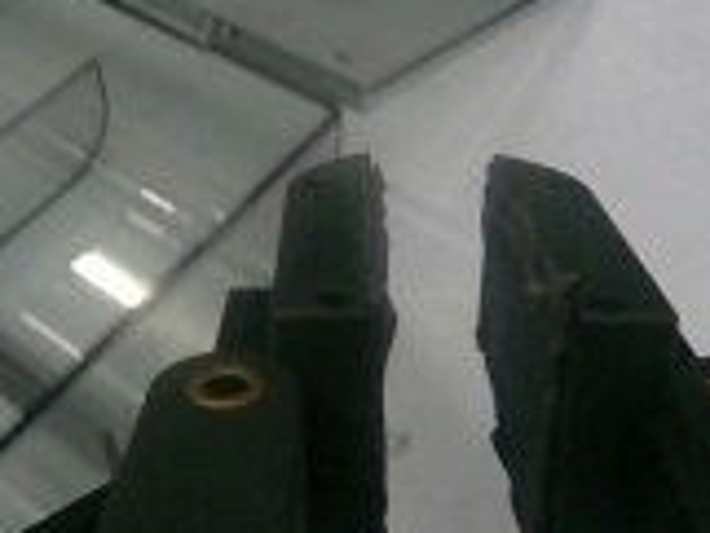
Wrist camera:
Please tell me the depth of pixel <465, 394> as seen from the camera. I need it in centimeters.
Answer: 18.0 centimetres
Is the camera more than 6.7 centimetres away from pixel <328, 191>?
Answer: yes
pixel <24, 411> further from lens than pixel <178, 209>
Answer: no
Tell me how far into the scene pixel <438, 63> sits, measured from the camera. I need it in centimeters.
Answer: 23.3 centimetres
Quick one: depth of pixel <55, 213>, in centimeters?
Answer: 20.0 centimetres
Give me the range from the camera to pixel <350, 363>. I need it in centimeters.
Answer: 7.8 centimetres
